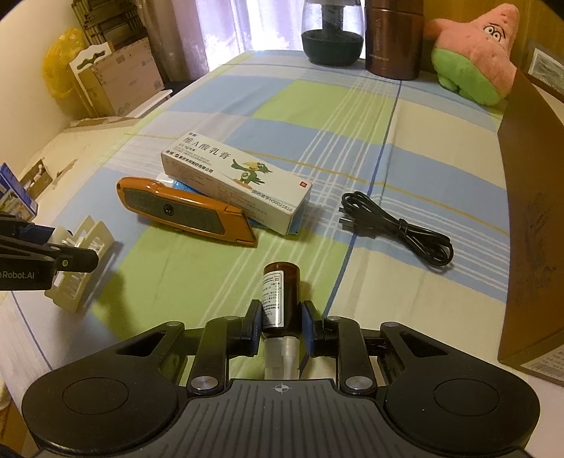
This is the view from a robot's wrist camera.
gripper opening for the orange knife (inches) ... 1.3
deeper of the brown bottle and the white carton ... white carton
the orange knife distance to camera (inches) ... 7.9
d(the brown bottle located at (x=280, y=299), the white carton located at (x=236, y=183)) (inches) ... 3.9
